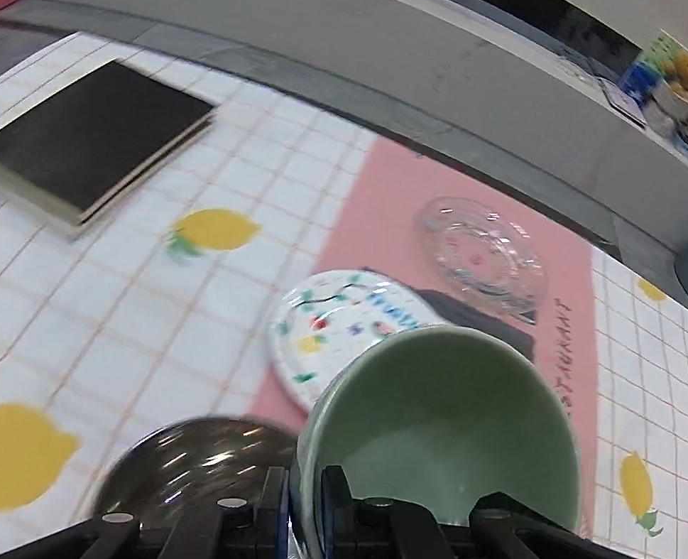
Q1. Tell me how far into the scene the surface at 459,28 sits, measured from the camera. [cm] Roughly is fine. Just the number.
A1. 132

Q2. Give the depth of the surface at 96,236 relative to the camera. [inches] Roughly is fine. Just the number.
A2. 15

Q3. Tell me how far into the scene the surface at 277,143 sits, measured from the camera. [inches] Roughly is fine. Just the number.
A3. 21

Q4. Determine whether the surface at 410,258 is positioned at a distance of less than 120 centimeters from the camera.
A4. Yes

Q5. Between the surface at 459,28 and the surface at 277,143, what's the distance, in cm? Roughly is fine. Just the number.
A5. 104

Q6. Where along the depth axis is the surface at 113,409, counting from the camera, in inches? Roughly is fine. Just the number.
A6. 12

